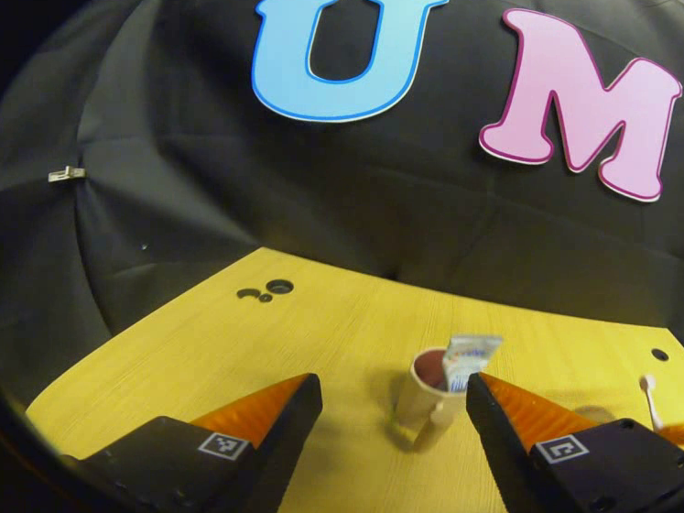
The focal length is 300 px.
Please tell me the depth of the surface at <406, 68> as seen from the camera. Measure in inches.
About 13.7 in.

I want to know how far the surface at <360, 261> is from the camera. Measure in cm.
58.9 cm, roughly.

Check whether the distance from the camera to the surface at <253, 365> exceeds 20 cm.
yep

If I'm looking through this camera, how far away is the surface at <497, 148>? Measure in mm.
361 mm.

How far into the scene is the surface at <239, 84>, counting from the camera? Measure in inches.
Around 17.5 in.

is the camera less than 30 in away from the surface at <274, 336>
yep

